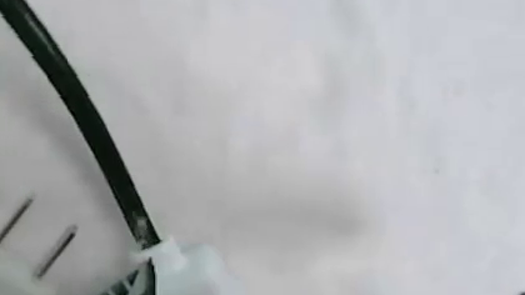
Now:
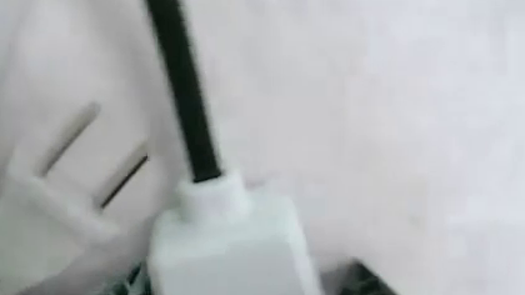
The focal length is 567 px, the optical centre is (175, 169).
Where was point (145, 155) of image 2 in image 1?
[71, 233]
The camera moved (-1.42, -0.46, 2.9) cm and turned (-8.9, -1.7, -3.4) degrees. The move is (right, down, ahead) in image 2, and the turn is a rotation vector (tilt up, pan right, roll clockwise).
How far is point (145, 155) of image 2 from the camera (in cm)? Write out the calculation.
In image 1: (71, 233)
Lens distortion: small
Without the rotation = (71, 233) rotated by (8.9, 1.7, 3.4) degrees = (88, 139)
Shift in x = 88 - 145 = -57 px
Pixels from centre = 88 - 175 = -87 px
Depth = (focal length * move right - pixels from centre * move ahead) / shift = (567 * (-1.42) - (-87) * 2.9) / (-57) = (-805.14 - (-252.3)) / (-57) = -552.84 / (-57) = 9.7 cm
